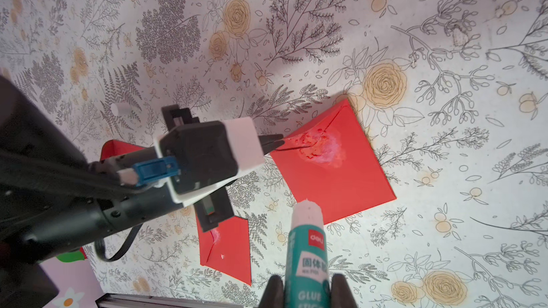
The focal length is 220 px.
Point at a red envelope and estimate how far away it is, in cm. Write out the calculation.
Position in the image: (326, 161)
Opposite edges: (307, 123), (352, 214)
Apparent size = sqrt((352 - 307)**2 + (214 - 123)**2) = 102 px
Physical size ~ 10.7 cm
Distance = focal length * physical size / apparent size = 220 * 10.7 / 102 = 23.1 cm
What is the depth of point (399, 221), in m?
0.229
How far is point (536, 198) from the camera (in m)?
0.177
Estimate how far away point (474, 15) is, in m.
0.168
